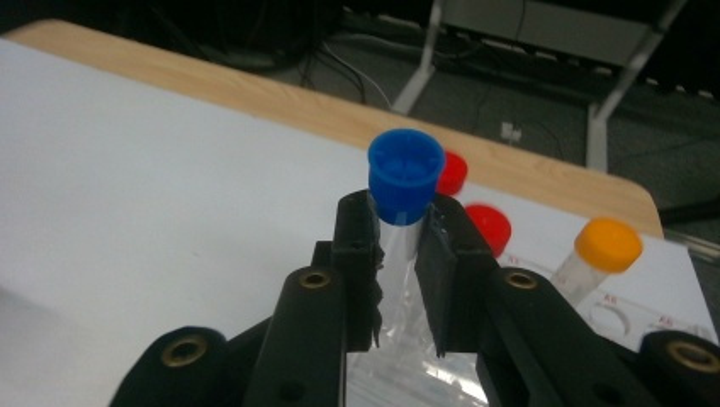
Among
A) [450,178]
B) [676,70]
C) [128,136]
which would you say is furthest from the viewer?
[676,70]

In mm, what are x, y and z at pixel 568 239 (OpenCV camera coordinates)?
(169, 30, 298)

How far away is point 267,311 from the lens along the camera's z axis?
0.238m

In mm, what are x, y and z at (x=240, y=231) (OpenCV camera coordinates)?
(-90, 22, 279)

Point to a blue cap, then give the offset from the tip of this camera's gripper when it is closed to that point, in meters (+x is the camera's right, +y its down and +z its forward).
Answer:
[406,173], offset (0.000, -0.012, -0.046)

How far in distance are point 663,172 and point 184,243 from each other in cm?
165.5

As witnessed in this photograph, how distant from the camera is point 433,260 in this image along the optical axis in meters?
0.084

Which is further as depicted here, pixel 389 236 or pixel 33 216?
pixel 33 216

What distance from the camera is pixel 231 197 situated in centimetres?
30.1

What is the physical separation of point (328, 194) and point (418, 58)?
1.674m

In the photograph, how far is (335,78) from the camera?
1634 mm

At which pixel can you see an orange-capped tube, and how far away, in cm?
[605, 246], 14.0 cm

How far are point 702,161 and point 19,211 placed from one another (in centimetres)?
193.6

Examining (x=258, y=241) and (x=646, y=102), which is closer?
(x=258, y=241)

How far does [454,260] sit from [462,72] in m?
1.828

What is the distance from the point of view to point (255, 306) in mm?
240

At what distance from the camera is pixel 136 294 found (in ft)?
0.785

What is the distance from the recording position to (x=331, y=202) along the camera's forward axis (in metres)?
0.306

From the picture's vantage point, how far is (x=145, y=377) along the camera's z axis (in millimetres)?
51
